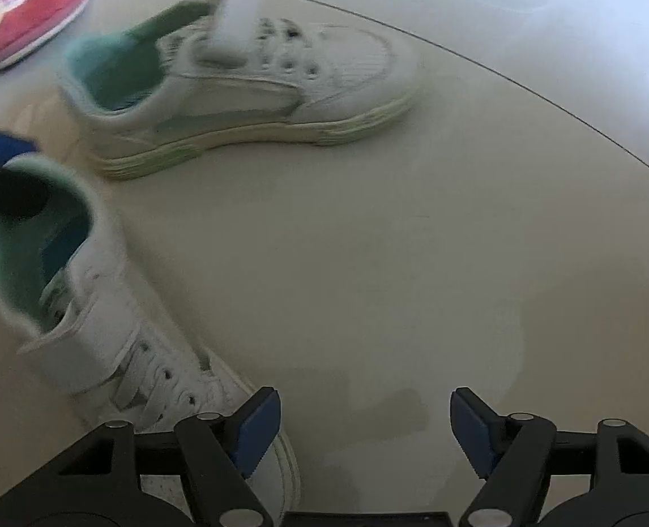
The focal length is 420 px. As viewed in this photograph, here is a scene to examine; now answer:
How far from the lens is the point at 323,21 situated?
9.79 inches

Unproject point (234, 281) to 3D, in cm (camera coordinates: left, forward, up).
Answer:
(4.2, 19.6, -0.8)

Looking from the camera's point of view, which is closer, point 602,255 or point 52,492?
point 52,492

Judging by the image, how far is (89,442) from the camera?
74mm

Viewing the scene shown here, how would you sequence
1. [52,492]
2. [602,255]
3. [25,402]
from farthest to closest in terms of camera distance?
1. [602,255]
2. [25,402]
3. [52,492]

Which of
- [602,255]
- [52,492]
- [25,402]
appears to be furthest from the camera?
[602,255]

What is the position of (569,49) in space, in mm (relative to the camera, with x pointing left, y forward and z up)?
(-183, 260, 172)

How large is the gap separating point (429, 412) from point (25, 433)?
0.208m

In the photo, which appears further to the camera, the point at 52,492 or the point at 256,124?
the point at 256,124

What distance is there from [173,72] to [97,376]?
0.121 meters

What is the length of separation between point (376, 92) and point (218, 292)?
0.398 feet

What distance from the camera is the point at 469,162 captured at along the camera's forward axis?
0.723ft

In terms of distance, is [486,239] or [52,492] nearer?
[52,492]

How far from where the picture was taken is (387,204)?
0.690ft

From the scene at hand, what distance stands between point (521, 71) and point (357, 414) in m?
0.241

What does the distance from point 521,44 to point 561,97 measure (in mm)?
51

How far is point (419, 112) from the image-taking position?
229 millimetres

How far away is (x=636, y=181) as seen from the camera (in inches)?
8.92

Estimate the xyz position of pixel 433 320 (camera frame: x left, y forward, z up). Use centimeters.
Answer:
(-5.1, 19.4, -2.6)

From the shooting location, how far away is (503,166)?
221mm

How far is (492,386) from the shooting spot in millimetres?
186

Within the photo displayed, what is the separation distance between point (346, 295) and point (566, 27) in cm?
29.0

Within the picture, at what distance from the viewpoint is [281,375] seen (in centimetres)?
18.5
